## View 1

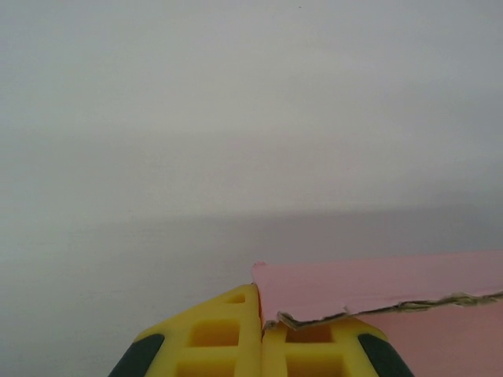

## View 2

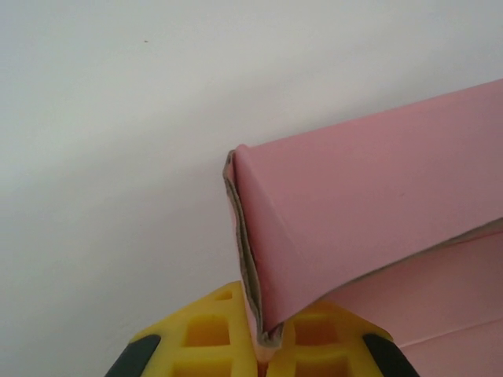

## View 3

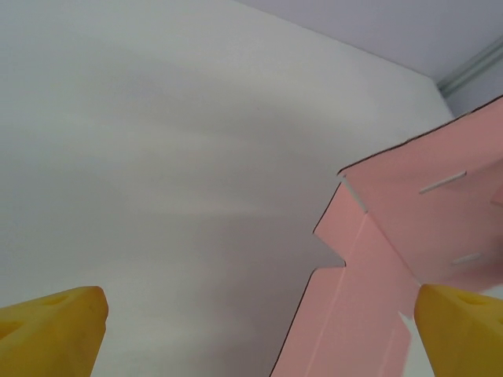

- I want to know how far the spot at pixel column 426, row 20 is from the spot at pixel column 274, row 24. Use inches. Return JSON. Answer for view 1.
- {"estimate_in": 8.2}
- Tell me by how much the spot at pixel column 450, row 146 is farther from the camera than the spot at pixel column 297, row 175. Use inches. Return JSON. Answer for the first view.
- {"estimate_in": 1.6}
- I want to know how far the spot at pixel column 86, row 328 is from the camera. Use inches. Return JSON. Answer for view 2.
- {"estimate_in": 5.6}
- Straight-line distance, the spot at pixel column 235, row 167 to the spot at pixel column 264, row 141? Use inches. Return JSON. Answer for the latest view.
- {"estimate_in": 2.4}
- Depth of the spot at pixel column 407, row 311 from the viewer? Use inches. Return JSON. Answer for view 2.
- {"estimate_in": 5.6}
